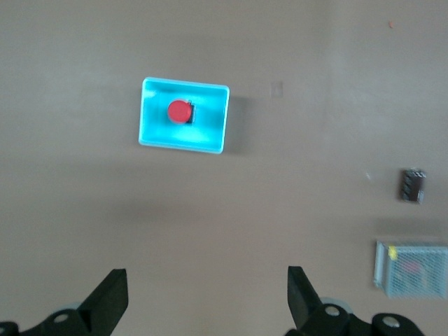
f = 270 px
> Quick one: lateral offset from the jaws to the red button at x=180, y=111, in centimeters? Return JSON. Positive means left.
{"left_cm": 6.4}
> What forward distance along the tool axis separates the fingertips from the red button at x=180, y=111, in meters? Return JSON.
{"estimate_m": 0.283}
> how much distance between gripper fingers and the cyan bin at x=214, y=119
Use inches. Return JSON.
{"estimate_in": 15.2}
